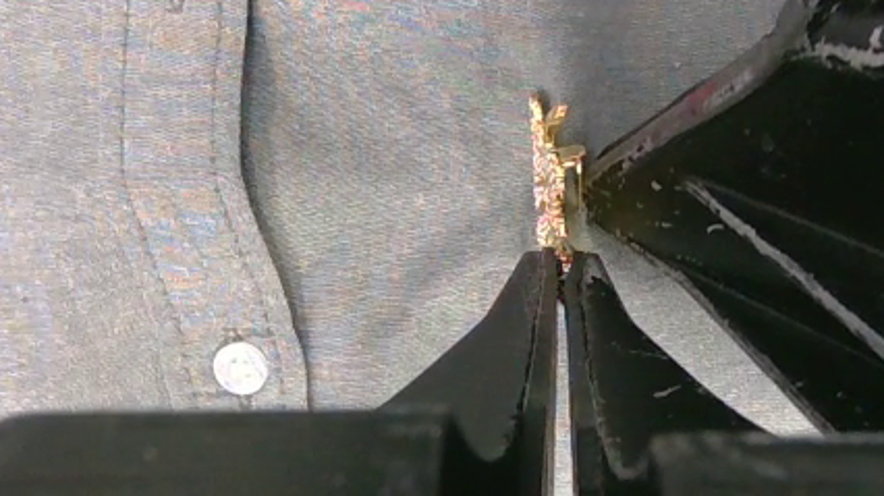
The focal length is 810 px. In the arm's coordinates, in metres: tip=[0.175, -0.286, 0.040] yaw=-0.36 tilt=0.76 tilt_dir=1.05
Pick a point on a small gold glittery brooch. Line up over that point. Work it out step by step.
Small gold glittery brooch: at (555, 158)
Where the gripper would land: (547, 243)
Error right in the image ≈ 0.000 m
Error up in the image ≈ 0.019 m
Image right, in the arm's axes = (cos(yaw), sin(yaw)) = (cos(-0.36), sin(-0.36)) = (0.936, -0.352)
Image up, in the arm's axes = (-sin(yaw), cos(yaw)) = (0.352, 0.936)
Move = error right × image right + error up × image up = 0.000 × (0.936, -0.352) + 0.019 × (0.352, 0.936) = (0.007, 0.018) m
New position = tip + move = (0.175, -0.286) + (0.007, 0.018) = (0.182, -0.268) m
Length of the move = √(0.007² + 0.018²) = 0.019 m
Lined up to begin with (within 0.02 m)? 0.019 < 0.02, so yes
